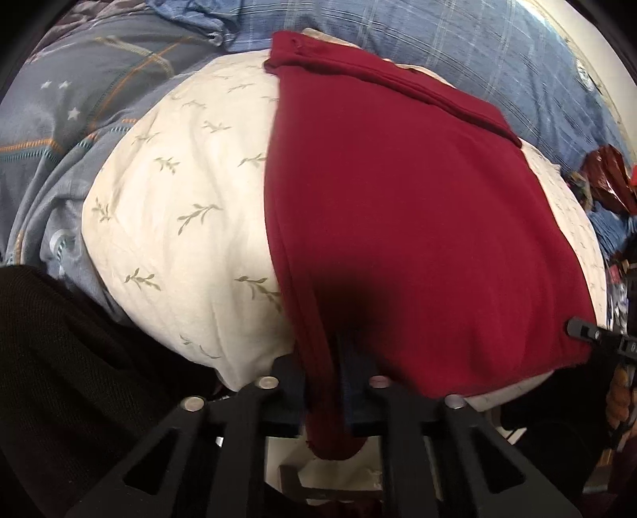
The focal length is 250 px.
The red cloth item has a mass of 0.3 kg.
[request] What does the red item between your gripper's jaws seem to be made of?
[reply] Soft fabric
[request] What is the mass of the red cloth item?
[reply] 0.3 kg
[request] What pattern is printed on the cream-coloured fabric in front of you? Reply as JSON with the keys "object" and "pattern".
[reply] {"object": "cream fabric", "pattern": "green leafy sprigs"}
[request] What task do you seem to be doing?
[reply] Handling or folding a red garment
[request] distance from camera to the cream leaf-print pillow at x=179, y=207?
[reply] about 13.1 centimeters
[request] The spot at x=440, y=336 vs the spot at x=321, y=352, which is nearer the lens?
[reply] the spot at x=321, y=352
